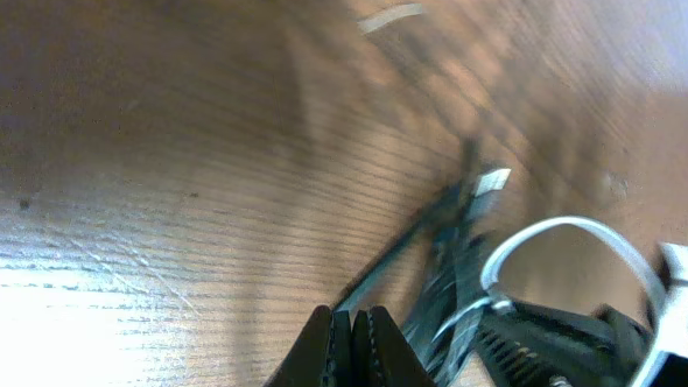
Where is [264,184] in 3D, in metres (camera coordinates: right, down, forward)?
(-0.028, -0.003, 0.136)

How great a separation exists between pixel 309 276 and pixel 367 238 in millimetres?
33

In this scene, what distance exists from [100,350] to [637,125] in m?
0.462

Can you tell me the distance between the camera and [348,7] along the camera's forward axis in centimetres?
13.8

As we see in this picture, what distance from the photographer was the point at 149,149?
110 mm

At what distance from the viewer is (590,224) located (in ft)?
1.175

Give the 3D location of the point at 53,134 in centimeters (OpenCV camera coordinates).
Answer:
(-7.3, -1.5, 9.6)

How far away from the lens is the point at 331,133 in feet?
0.484

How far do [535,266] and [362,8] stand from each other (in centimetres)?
25.5

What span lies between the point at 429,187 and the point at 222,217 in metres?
0.107

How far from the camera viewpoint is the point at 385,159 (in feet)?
0.554

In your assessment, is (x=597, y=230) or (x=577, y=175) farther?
(x=597, y=230)

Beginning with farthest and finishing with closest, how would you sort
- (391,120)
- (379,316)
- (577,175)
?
1. (577,175)
2. (391,120)
3. (379,316)

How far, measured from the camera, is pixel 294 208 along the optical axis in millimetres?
146

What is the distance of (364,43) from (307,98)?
3.3cm

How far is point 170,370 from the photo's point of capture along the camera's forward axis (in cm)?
13.2

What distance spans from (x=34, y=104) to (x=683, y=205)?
0.837 meters

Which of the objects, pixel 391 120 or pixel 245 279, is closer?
pixel 245 279

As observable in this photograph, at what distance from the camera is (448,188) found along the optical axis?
203 millimetres

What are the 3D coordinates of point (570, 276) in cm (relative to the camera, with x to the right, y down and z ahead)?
(22.3, 8.2, 36.5)

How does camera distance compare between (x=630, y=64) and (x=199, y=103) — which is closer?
(x=199, y=103)

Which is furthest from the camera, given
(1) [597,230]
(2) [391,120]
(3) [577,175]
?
(1) [597,230]

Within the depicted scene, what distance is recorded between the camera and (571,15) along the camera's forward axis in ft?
0.777
